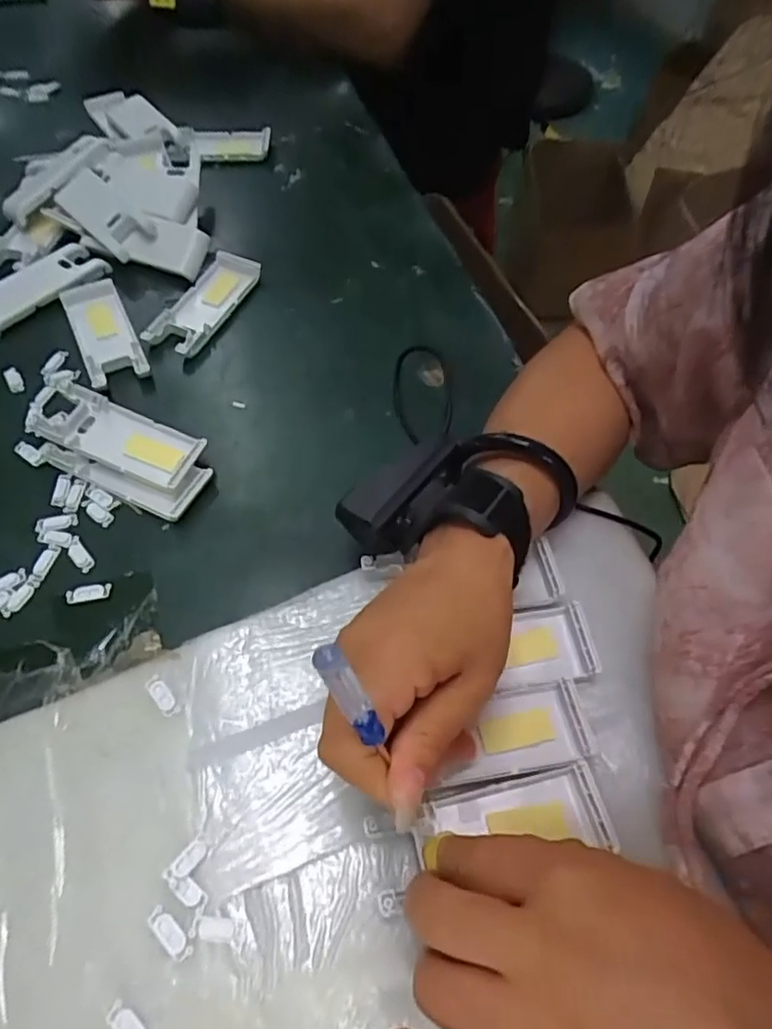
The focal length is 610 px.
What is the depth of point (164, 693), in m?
0.30
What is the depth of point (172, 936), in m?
0.25
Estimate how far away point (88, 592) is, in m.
0.34
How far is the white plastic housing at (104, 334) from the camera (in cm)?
44.8
